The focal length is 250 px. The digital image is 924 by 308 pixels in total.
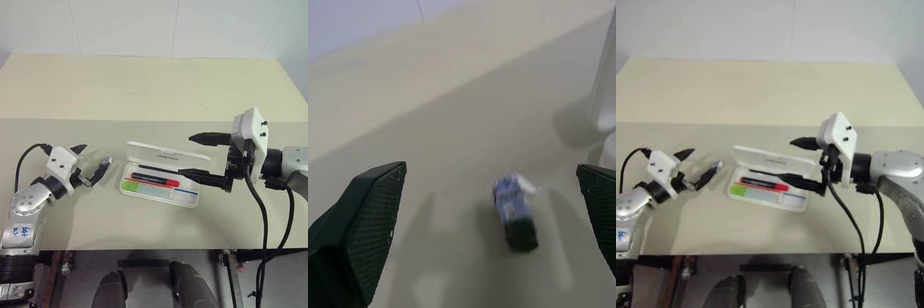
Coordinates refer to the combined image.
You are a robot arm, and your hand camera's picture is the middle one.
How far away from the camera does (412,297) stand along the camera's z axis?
10.7 centimetres

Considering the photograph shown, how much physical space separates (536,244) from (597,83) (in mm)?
88

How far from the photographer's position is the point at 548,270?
0.359 feet

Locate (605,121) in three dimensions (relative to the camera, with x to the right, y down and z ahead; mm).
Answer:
(82, -19, 139)

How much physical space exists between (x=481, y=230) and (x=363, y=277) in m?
0.075

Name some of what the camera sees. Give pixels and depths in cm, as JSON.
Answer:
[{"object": "small grey stub", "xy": [514, 207], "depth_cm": 11.9}]

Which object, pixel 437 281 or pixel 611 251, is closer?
pixel 611 251

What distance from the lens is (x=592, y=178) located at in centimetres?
9.1

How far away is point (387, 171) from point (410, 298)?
59 millimetres

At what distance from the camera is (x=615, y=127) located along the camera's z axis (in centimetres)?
15.3

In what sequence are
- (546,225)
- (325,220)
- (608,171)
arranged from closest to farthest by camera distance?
(325,220)
(608,171)
(546,225)

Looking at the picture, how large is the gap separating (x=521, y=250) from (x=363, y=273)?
76 millimetres

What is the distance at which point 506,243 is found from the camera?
4.84 inches

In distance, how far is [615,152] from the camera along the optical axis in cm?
13.5

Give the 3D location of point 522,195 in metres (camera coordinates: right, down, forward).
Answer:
(0.030, 0.021, 0.124)

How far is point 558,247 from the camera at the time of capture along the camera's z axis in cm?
11.7

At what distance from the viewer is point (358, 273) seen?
63 millimetres

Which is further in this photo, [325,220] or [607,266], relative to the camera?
[607,266]
